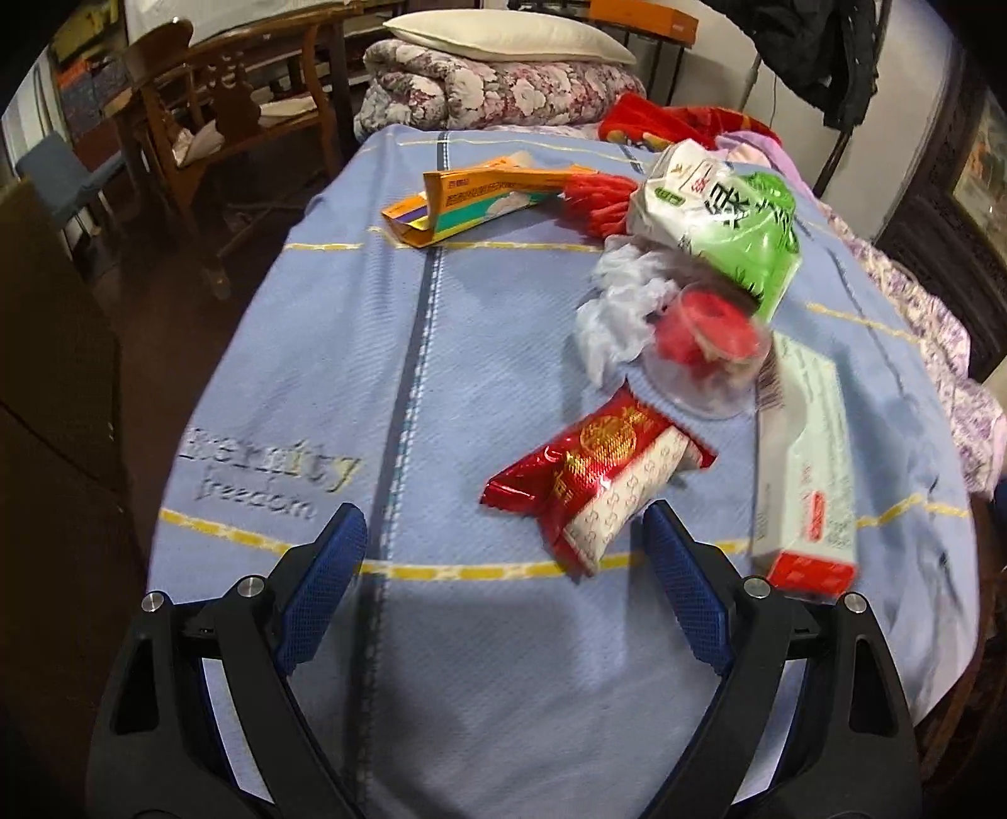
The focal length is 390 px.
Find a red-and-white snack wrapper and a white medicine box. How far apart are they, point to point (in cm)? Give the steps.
Red-and-white snack wrapper: at (598, 479), depth ≈ 10.3 cm
White medicine box: at (806, 467), depth ≈ 10.9 cm
Offset in the image plane ≈ 8.4 cm
Depth offset = 10.9 − 10.3 = 0.6 cm
Straight-line distance = √(offset in the image plane² + depth offset²) = √(8.4² + 0.6²) = 8.4 cm
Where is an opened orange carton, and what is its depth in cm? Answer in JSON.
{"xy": [466, 202], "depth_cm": 16.7}
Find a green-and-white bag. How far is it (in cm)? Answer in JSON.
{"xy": [724, 221], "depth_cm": 12.7}
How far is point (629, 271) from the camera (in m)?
0.14
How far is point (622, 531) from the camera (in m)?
0.12
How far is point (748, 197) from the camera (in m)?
0.12
